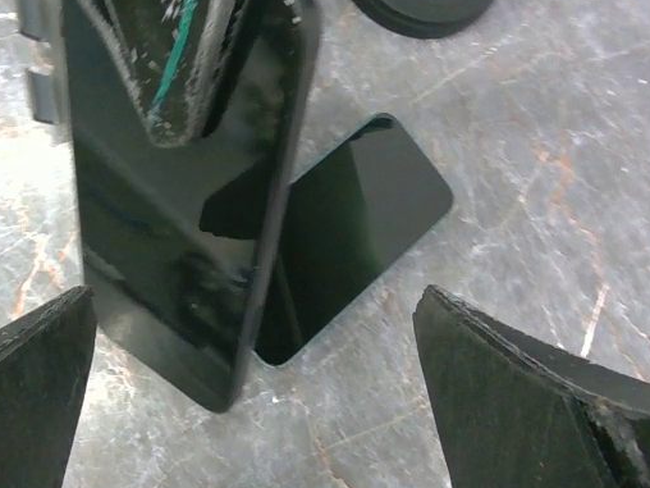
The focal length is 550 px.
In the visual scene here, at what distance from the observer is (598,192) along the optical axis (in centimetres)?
36.5

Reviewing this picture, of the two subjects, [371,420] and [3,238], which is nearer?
[3,238]

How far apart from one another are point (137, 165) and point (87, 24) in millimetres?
37

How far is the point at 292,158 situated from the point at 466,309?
0.05m

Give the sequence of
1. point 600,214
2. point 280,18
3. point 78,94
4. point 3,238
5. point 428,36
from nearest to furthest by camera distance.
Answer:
point 280,18 → point 78,94 → point 3,238 → point 428,36 → point 600,214

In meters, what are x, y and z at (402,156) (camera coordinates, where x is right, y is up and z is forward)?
(0.042, 0.049, 0.317)

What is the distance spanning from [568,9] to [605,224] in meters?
0.14

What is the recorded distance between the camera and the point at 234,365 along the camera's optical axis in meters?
0.17

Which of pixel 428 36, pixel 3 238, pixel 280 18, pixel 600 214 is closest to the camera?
pixel 280 18

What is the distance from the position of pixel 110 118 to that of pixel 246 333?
7.0 cm

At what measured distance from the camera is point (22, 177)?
25.7 cm

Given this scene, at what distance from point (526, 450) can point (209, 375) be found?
112 mm

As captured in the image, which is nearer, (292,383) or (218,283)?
(218,283)

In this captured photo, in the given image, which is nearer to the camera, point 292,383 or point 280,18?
point 280,18

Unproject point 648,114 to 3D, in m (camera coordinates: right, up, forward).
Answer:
(0.209, 0.085, 0.384)

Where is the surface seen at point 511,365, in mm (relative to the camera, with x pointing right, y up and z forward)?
(31, -20, 97)

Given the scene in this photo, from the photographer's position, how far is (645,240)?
37.3cm

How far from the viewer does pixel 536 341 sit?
4.17 inches

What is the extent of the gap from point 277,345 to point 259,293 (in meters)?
0.14

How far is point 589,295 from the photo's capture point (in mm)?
355

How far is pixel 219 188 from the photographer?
134 millimetres

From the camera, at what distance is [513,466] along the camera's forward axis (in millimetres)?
97

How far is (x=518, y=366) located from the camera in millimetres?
95
